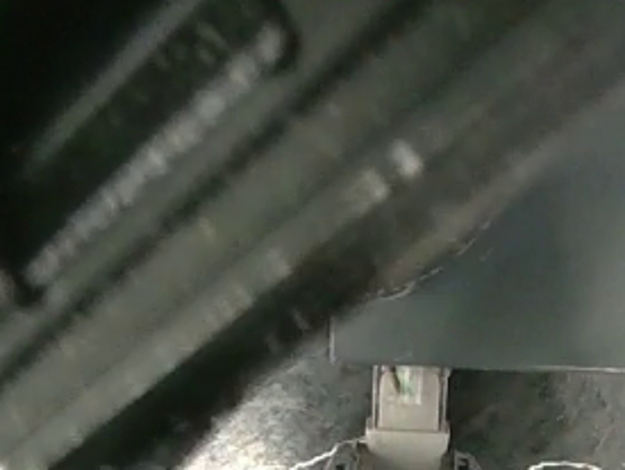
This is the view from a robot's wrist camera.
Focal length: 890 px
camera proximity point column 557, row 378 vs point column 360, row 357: Point column 360, row 357
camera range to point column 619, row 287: 12.5 cm
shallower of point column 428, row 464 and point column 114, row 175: Point column 114, row 175
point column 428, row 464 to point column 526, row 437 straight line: 2.4 cm
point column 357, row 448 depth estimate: 14.2 cm
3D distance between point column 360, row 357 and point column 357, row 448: 2.1 cm
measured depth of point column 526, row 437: 15.1 cm
